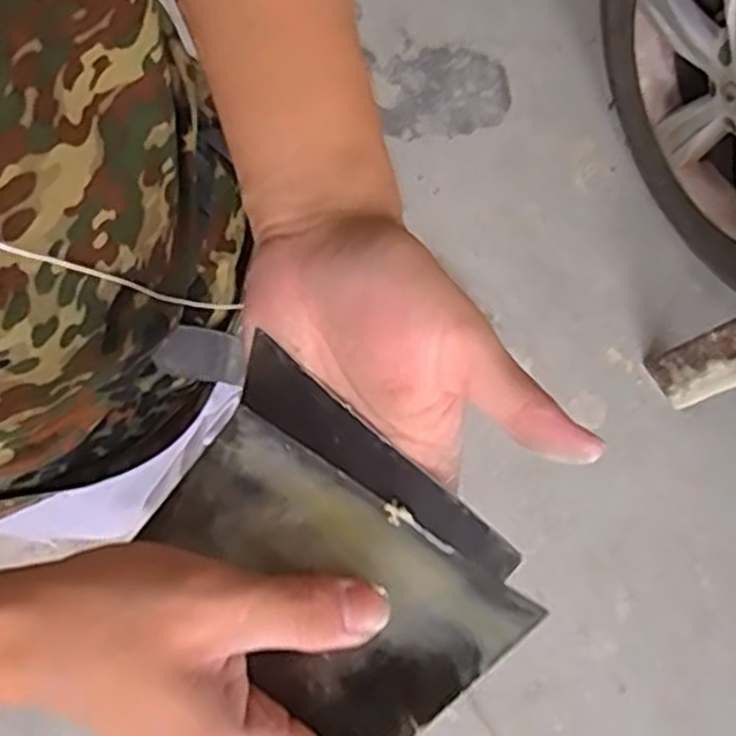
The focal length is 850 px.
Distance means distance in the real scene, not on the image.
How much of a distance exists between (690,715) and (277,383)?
118.1 centimetres

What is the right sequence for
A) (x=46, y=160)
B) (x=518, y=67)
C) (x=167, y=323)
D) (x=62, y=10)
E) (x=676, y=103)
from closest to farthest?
(x=62, y=10), (x=46, y=160), (x=167, y=323), (x=676, y=103), (x=518, y=67)

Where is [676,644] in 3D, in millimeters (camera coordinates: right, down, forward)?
(456, 404, 1310)

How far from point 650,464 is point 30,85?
1.23 m

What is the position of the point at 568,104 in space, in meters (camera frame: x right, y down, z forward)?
(0.344, -0.455, 1.425)

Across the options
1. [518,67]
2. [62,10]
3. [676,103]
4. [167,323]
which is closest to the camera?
[62,10]

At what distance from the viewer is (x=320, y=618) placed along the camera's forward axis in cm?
28.3

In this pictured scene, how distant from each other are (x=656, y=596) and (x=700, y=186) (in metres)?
0.63

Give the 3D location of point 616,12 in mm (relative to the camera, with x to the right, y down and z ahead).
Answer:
(372, -534, 1229)

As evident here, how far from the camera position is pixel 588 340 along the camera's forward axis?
4.520ft

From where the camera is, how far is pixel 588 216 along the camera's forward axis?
1.41 metres

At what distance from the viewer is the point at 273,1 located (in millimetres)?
333

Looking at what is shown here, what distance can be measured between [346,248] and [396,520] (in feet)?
0.33

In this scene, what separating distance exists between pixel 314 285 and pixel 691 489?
1178 mm

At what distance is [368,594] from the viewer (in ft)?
0.97

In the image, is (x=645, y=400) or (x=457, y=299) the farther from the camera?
(x=645, y=400)

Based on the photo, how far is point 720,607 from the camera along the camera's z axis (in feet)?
4.30

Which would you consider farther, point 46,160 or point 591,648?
point 591,648

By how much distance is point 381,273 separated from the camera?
0.963 feet

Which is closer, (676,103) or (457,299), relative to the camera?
(457,299)

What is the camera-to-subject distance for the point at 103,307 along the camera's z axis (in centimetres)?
39.3

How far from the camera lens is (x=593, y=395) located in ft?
4.47

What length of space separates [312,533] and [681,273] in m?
1.17
